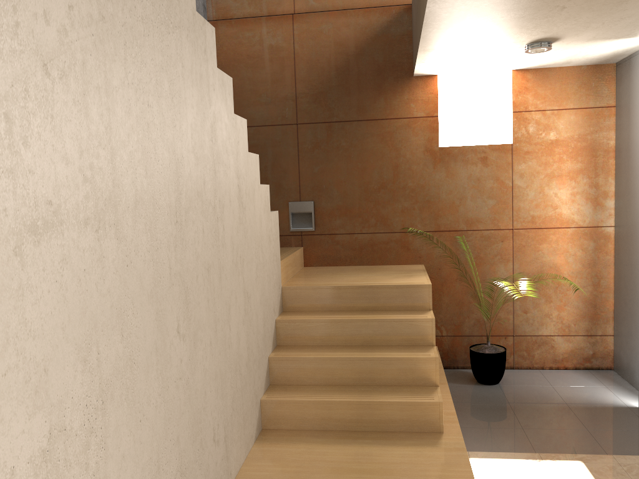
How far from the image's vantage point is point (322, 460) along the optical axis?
285 cm

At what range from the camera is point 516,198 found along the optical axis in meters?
4.64

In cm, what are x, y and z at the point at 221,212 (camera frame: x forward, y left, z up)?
(260, 46, 12)

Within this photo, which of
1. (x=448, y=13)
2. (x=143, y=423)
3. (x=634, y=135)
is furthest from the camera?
(x=634, y=135)

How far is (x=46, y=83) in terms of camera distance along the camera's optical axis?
1.30 metres

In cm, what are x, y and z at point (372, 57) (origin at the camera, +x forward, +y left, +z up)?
(469, -45, 154)

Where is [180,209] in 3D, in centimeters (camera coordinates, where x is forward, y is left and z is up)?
(210, 53, 11)

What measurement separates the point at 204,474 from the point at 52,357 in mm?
1221

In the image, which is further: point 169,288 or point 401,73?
point 401,73

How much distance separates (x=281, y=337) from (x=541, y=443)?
175 centimetres

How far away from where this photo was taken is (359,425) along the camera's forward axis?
318 centimetres

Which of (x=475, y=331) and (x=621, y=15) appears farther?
(x=475, y=331)

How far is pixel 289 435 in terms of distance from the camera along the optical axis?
3168mm

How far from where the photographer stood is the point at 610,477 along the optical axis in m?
2.92

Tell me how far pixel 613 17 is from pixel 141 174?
9.49ft

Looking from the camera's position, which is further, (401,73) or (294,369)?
(401,73)

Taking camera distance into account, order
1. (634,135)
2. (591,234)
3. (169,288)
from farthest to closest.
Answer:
(591,234) → (634,135) → (169,288)

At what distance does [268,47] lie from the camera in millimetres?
4793

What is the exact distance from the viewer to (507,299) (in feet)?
14.6

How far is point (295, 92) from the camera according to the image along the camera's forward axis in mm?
4798

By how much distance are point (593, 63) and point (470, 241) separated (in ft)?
5.62

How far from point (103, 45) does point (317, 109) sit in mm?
3321

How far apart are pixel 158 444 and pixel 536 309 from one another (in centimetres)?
370
